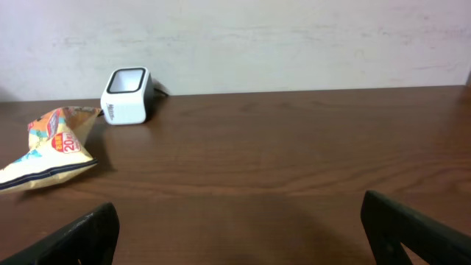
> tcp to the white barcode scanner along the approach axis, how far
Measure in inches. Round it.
15
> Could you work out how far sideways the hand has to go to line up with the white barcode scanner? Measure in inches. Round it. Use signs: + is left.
8
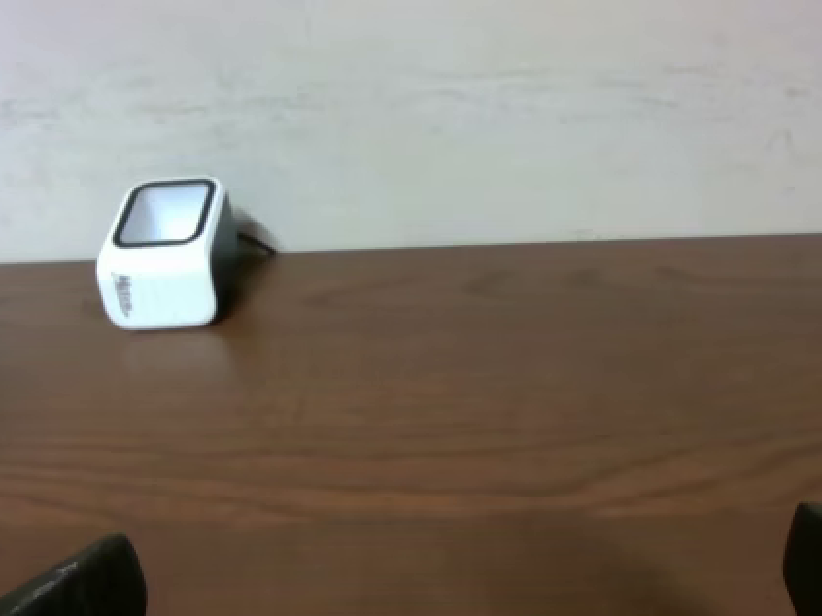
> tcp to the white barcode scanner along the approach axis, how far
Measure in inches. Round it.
15
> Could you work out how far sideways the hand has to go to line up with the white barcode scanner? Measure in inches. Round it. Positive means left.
8
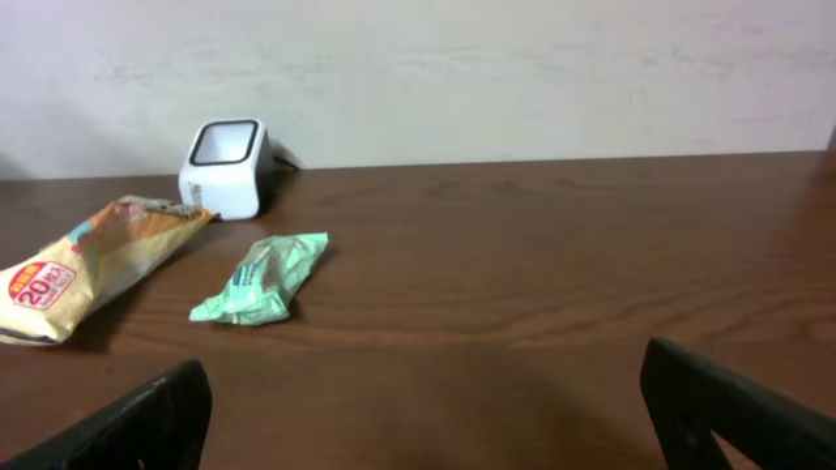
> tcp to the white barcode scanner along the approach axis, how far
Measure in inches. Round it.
15
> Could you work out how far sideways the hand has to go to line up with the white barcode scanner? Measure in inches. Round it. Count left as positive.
8
